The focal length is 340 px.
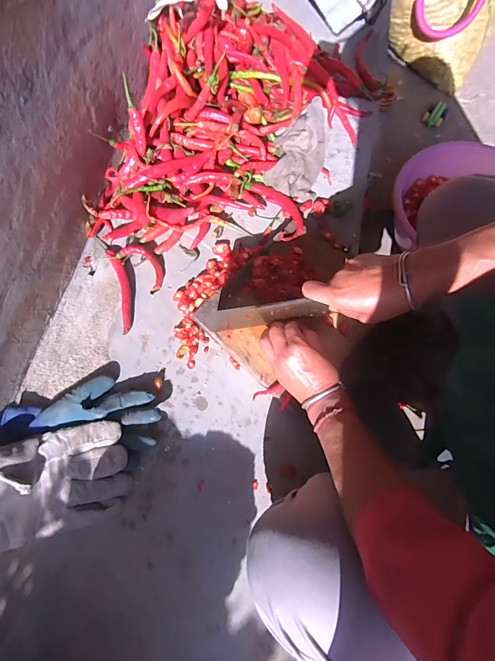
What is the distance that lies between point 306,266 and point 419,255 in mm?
202

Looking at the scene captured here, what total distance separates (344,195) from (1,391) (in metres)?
0.637

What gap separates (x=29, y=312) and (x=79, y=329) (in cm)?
7.4

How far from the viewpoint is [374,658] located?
0.329 m

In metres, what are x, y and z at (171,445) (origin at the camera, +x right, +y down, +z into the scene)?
(-0.109, 0.158, 0.477)

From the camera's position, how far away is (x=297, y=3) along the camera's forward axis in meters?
0.804

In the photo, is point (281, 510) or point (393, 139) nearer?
point (281, 510)

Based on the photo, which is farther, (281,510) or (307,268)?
(307,268)

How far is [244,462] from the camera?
0.475 metres

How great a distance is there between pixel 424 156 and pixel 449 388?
60.1cm

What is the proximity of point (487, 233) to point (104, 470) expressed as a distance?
0.502 m

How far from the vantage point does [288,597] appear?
12.11 inches

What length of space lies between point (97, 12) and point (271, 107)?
32.1 centimetres

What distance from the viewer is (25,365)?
492 millimetres

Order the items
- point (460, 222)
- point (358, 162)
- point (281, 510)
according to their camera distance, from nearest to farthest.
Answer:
point (281, 510)
point (460, 222)
point (358, 162)

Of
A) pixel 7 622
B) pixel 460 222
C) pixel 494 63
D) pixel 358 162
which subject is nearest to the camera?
pixel 7 622

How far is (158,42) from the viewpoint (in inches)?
24.26

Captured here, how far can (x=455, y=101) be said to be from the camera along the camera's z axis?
1.049 meters

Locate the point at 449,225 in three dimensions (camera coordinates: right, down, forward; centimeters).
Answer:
(31.4, -16.9, 53.6)

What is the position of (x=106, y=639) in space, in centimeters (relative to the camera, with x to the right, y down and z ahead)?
(-17.0, 36.4, 41.3)

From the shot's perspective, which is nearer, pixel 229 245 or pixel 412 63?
pixel 229 245

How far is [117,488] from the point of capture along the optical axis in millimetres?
448

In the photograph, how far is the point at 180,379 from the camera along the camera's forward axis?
504 mm
